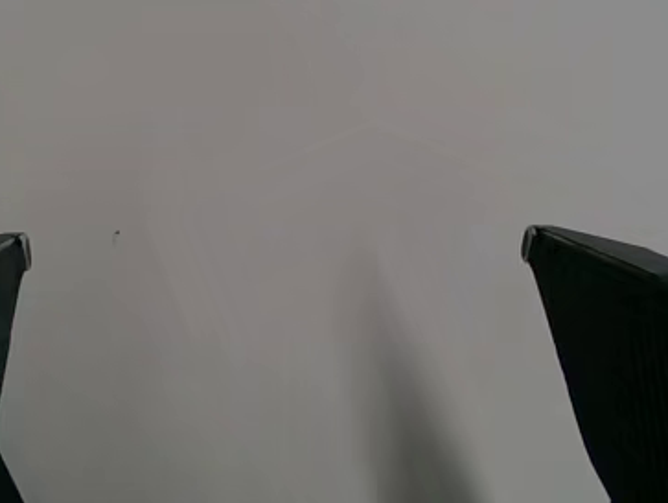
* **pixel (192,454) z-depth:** 13.0 cm
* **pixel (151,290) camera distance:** 15.2 cm
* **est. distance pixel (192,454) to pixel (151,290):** 3.8 cm
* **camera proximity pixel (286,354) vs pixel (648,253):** pixel (648,253)
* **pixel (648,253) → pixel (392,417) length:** 6.6 cm
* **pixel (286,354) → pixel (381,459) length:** 2.7 cm
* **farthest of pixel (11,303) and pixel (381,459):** pixel (381,459)
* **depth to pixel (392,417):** 14.3 cm
